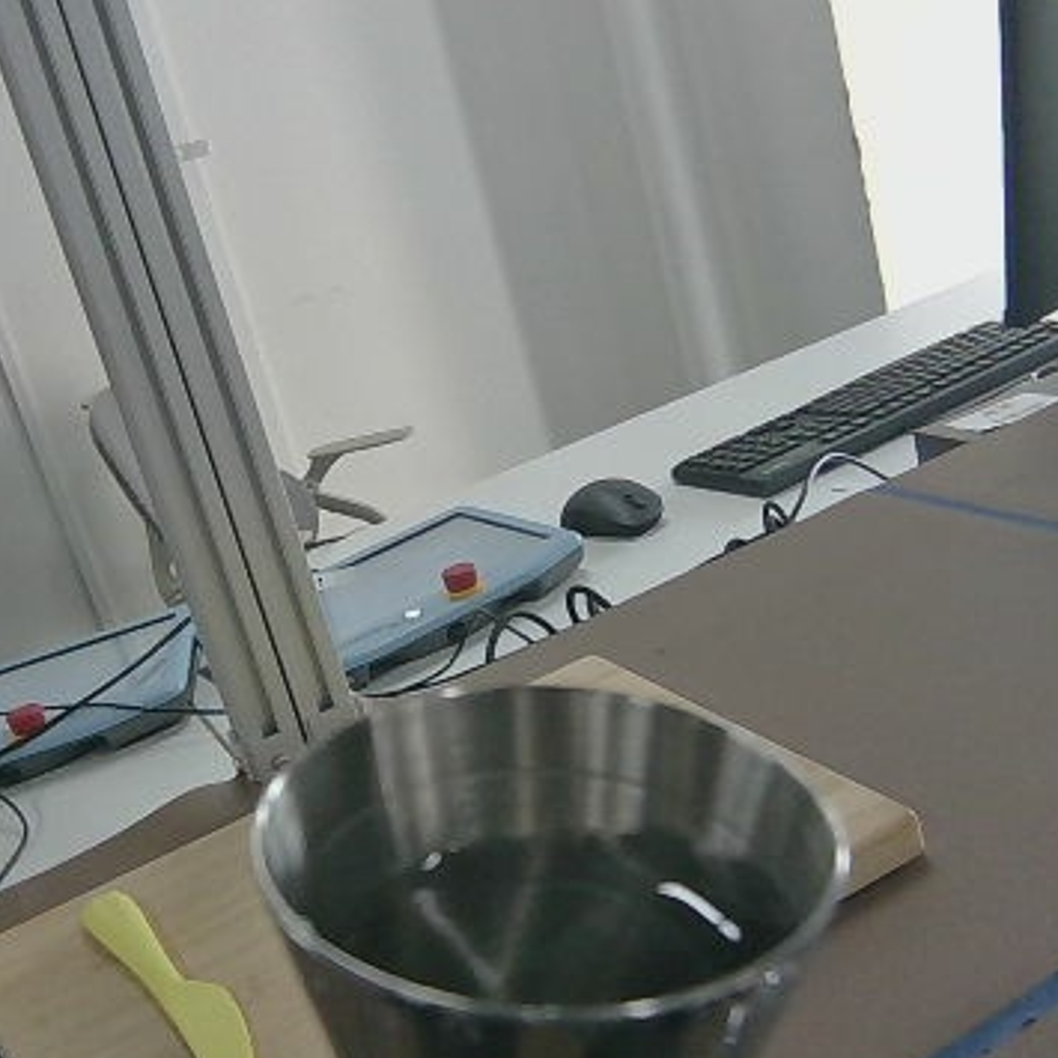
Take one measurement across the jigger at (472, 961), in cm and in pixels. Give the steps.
True size ≈ 6.0 cm
Endpoints: (290, 961), (800, 961)
Size in the image = 800 − 290 = 510 px
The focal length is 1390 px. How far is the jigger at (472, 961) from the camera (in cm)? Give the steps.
Distance = focal length × true size ÷ size in the image = 1390 × 6.0 ÷ 510 = 16.4 cm
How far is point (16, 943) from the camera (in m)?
0.601
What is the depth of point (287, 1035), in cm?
48.3
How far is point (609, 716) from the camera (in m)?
0.202
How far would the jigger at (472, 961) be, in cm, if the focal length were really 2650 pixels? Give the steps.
Distance = focal length × true size ÷ size in the image = 2650 × 6.0 ÷ 510 = 31.2 cm
